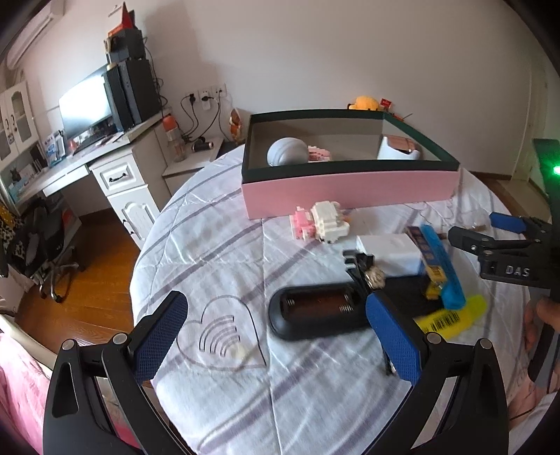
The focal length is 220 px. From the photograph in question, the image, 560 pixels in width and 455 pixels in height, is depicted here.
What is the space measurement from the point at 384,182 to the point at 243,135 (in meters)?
1.171

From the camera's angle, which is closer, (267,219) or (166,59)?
(267,219)

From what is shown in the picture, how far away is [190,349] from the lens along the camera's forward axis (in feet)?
0.434

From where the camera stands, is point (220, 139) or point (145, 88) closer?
point (145, 88)

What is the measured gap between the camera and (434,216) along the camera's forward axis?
0.678ft

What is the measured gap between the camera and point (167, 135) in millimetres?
941

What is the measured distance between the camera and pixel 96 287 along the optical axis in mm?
1013

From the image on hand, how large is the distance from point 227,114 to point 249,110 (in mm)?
133

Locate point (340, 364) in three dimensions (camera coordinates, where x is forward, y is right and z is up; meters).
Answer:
(0.116, 0.043, -0.088)

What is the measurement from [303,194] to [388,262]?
0.108 m

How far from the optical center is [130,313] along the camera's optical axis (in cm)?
89.4

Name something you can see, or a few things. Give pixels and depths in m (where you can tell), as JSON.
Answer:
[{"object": "yellow highlighter", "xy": [454, 315]}, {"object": "blue case", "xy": [452, 285], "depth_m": 0.120}, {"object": "grey ball", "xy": [285, 156], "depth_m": 0.209}, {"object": "white holder", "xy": [397, 152], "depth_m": 0.220}, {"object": "pink-and-white brick toy", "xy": [321, 224], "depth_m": 0.187}, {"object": "white power adapter", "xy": [388, 252], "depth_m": 0.150}]

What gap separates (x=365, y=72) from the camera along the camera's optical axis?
988mm

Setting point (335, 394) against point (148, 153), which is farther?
point (148, 153)

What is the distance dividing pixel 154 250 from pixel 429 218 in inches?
12.34

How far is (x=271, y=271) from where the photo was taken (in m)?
0.179

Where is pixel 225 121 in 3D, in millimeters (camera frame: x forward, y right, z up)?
(1173, -300, 664)

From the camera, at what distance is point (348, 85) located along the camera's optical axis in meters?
1.057
